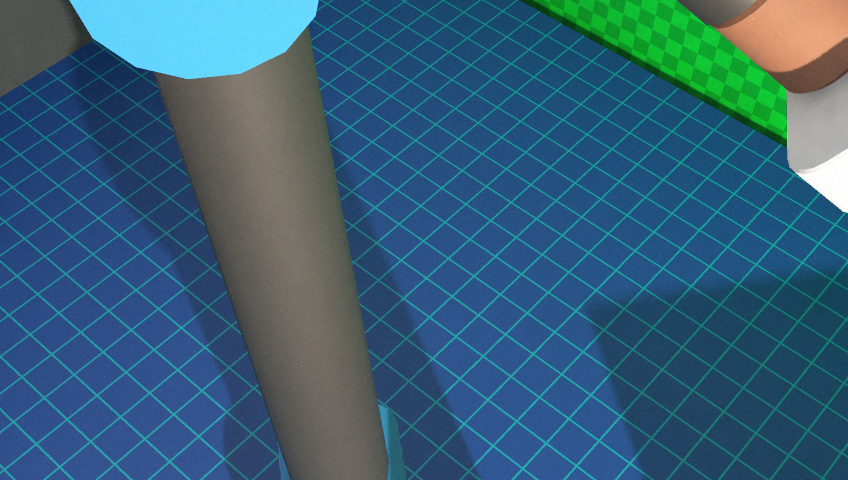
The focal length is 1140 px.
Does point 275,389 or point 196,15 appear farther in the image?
point 275,389

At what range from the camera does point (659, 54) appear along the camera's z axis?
88.8 centimetres

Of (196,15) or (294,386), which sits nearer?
(196,15)

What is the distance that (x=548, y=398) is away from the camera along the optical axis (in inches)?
27.49

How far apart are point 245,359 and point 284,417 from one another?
275mm

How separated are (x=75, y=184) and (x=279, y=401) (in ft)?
1.404

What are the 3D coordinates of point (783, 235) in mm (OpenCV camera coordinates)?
(247, -3, 783)

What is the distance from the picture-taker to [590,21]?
918mm

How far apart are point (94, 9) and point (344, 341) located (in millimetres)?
180

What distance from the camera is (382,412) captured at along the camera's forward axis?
54.3 centimetres

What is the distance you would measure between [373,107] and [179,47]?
58.2 centimetres

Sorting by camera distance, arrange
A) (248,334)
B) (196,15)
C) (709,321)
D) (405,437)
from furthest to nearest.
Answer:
1. (709,321)
2. (405,437)
3. (248,334)
4. (196,15)

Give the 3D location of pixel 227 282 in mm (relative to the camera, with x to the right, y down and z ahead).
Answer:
(-66, 14, 384)

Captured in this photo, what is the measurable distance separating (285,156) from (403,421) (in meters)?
0.382

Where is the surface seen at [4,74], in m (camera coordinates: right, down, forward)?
(-0.313, -0.124, 0.850)

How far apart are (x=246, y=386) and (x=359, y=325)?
11.65 inches

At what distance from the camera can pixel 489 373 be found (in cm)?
70.9

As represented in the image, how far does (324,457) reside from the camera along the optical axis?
0.465 metres

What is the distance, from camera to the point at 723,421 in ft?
2.263

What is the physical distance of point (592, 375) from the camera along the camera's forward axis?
0.709 m

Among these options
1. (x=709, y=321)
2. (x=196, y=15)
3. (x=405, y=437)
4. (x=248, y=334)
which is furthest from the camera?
(x=709, y=321)

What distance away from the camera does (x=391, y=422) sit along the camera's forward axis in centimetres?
54.5

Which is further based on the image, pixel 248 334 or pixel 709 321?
pixel 709 321
